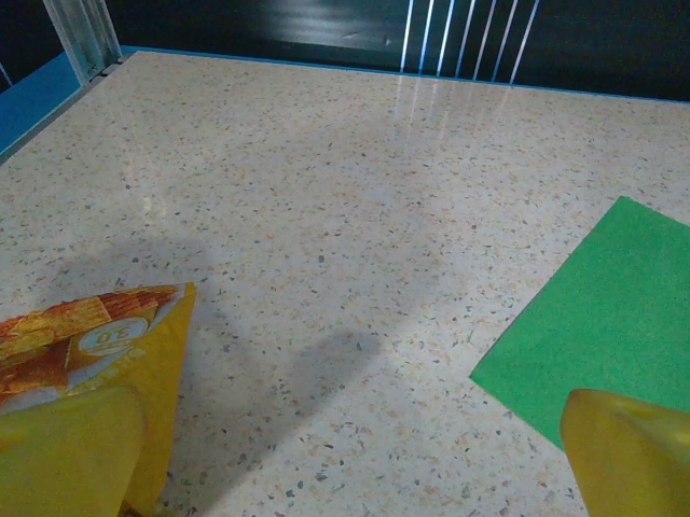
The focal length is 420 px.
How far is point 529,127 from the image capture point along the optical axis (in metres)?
0.34

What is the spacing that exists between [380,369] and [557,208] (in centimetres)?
16.9

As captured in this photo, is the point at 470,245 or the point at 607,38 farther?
the point at 607,38

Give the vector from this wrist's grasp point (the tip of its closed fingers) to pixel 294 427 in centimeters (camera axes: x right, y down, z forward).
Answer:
(-2.1, 3.3, 7.4)

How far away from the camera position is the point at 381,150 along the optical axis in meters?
0.31

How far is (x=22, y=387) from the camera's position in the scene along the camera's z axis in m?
0.12

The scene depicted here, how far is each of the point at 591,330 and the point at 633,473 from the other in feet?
0.50

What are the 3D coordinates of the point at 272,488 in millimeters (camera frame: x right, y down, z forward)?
(-26, 84, 152)

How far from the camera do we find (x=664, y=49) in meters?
0.38

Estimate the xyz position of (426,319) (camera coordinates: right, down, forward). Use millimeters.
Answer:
(40, 30, 206)

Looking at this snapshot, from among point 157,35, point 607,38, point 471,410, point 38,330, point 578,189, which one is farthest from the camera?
point 157,35

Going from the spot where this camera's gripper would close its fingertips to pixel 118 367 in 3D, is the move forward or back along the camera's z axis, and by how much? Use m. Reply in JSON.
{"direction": "forward", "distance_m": 0.029}

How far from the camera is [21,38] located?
372mm

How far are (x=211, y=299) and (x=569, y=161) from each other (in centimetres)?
27.0

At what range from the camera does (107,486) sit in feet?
0.27

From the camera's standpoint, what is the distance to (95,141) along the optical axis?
30.1 cm

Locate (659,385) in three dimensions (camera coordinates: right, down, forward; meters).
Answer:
(0.141, 0.057, 0.186)

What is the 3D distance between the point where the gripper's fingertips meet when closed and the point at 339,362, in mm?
96

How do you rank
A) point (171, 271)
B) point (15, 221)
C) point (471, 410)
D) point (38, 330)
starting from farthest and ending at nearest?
point (15, 221)
point (171, 271)
point (471, 410)
point (38, 330)

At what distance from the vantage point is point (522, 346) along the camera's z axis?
19.7 centimetres

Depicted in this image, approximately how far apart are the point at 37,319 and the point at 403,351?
14.6 cm

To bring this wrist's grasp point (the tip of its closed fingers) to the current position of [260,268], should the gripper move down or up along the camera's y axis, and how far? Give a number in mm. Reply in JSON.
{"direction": "up", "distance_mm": 28}

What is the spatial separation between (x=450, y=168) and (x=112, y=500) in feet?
0.88

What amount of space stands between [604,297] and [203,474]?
20.9cm

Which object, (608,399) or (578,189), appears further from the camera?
(578,189)

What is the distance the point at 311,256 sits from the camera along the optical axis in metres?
0.23

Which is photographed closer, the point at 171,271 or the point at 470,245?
the point at 171,271
